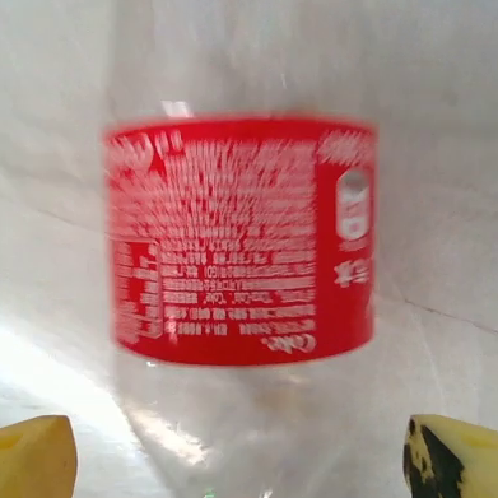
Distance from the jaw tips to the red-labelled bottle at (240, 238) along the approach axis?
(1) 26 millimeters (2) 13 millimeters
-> (2) 13 millimeters
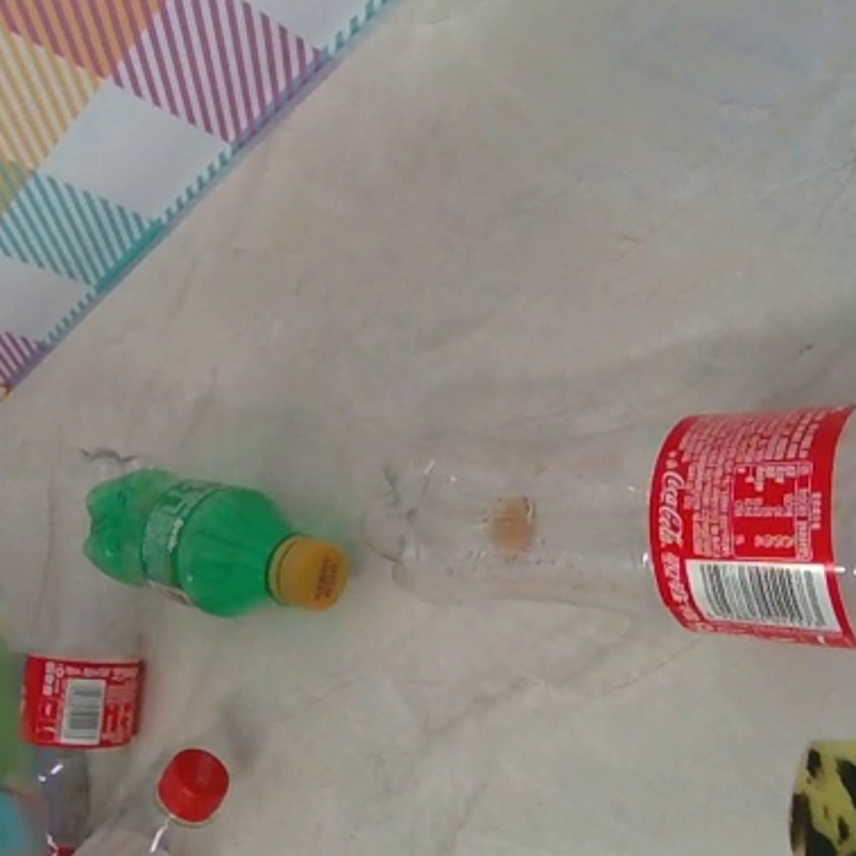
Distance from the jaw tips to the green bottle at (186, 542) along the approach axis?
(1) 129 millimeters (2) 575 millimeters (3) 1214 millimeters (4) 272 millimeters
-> (4) 272 millimeters
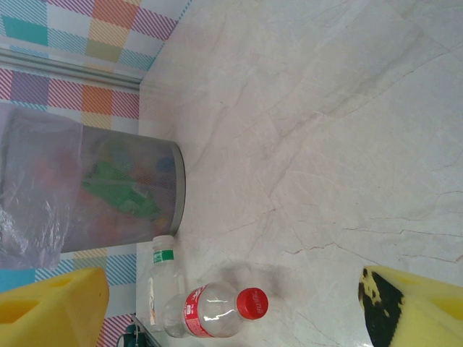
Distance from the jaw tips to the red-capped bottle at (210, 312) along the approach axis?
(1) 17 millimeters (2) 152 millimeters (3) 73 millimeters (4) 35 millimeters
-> (2) 152 millimeters
